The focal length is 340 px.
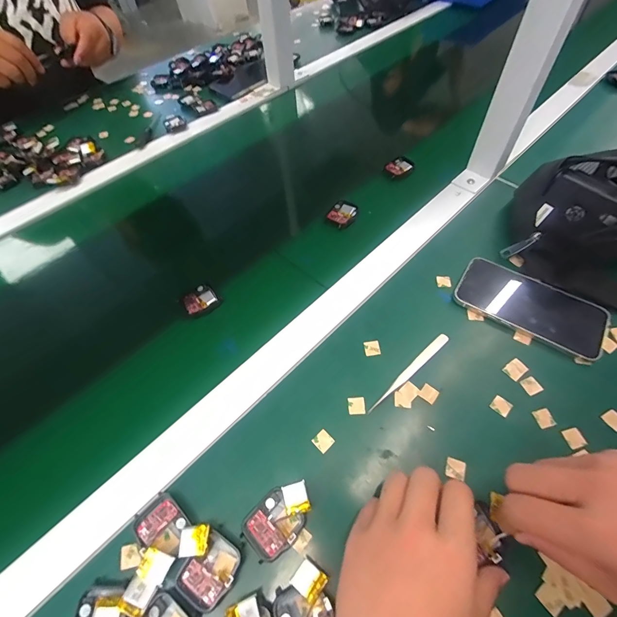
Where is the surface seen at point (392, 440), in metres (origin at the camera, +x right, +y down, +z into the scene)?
(0.075, 0.118, 0.303)

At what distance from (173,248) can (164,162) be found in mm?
248

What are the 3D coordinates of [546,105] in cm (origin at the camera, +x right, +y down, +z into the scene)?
(47.4, -40.3, 67.5)

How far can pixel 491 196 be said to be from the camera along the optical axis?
0.474 metres

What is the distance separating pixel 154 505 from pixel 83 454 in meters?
0.312

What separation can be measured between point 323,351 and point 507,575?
233 millimetres

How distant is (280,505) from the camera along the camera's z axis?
277 mm

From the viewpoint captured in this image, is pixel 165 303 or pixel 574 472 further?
pixel 165 303

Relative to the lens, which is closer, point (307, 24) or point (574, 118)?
point (574, 118)

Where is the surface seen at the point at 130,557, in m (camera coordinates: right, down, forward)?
(-0.137, 0.193, 0.263)

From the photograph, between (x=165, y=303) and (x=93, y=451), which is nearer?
(x=93, y=451)

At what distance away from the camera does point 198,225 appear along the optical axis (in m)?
1.077

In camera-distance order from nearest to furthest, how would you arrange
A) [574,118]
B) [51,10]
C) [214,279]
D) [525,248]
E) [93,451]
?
[525,248] < [93,451] < [574,118] < [51,10] < [214,279]

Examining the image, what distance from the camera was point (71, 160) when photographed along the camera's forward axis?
553 millimetres

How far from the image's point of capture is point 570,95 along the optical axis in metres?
0.663

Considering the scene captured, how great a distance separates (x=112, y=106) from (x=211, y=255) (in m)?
0.495

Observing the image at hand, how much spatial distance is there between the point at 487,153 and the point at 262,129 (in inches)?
26.41

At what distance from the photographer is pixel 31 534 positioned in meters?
0.395

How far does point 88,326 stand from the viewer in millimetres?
927

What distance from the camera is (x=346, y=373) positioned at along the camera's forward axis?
37.4cm

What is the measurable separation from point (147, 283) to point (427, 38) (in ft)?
3.821

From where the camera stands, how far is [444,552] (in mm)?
204

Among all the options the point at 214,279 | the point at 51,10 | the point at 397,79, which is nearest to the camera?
the point at 51,10
